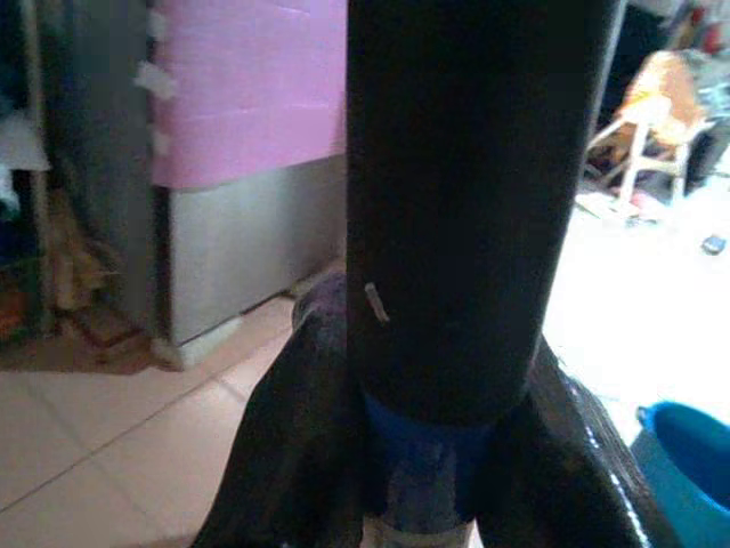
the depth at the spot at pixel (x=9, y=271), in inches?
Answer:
Roughly 34 inches from the viewpoint.
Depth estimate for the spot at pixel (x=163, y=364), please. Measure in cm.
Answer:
Approximately 105 centimeters.
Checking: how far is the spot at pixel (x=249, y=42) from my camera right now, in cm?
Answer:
75 centimeters from the camera.
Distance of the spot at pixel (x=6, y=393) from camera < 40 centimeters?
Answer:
no
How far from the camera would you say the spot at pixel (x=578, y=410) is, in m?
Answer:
Estimated at 0.06 meters.
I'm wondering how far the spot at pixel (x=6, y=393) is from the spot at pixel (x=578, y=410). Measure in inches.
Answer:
roughly 45 inches
